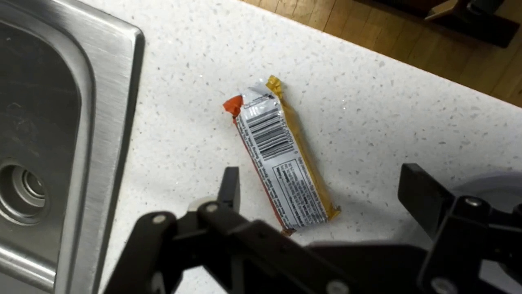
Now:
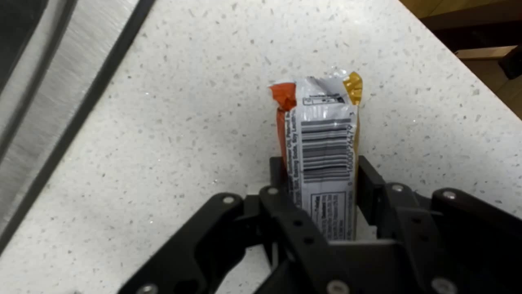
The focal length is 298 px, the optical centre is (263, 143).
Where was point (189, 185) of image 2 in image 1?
[201, 196]
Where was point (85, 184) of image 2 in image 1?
[137, 213]
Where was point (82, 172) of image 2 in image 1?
[132, 205]
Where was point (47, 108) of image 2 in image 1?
[99, 168]
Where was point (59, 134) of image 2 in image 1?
[111, 184]
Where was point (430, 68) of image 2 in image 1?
[338, 59]
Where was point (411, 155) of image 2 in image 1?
[352, 127]
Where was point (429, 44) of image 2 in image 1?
[329, 42]
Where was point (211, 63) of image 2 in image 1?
[186, 107]
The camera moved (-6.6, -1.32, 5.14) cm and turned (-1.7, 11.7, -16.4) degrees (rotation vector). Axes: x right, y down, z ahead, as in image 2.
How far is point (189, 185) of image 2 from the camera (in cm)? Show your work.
In image 1: (201, 196)
Lens distortion: small
Without the rotation = (201, 196) rotated by (1.7, -11.7, 16.4) degrees = (123, 160)
Parallax in x = 123 - 189 = -66 px
Pixels from centre = 123 - 263 = -140 px
Depth = (focal length × move right - pixels from centre × move ahead) / parallax = (298 × (-6.6) - (-140) × 5.14) / (-66) = (-1966.8 - (-719.6)) / (-66) = -1247.2 / (-66) = 18.9 cm
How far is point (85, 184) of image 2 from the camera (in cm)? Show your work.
In image 1: (137, 213)
Lens distortion: small
Without the rotation = (137, 213) rotated by (1.7, -11.7, 16.4) degrees = (43, 160)
Parallax in x = 43 - 85 = -42 px
Pixels from centre = 43 - 263 = -220 px
Depth = (focal length × move right - pixels from centre × move ahead) / parallax = (298 × (-6.6) - (-220) × 5.14) / (-42) = (-1966.8 - (-1130.8)) / (-42) = -836 / (-42) = 19.9 cm
